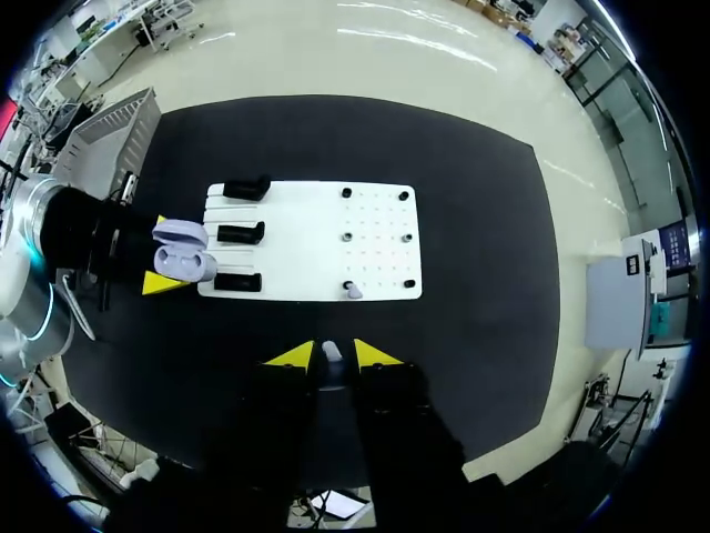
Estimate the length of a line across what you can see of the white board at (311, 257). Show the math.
True size ~ 15.7 cm
Edge pixels: (310, 300), (313, 181)
Size in pixels = sqrt((313 - 310)**2 + (300 - 181)**2) = 119 px
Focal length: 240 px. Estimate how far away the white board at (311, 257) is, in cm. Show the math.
Depth = focal length * true size / size in pixels = 240 * 15.7 / 119 = 31.7 cm
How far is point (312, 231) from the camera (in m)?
0.296
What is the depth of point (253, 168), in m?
0.304
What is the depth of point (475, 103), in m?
0.333
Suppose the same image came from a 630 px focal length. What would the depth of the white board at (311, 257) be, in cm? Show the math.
Depth = focal length * true size / size in pixels = 630 * 15.7 / 119 = 83.1 cm
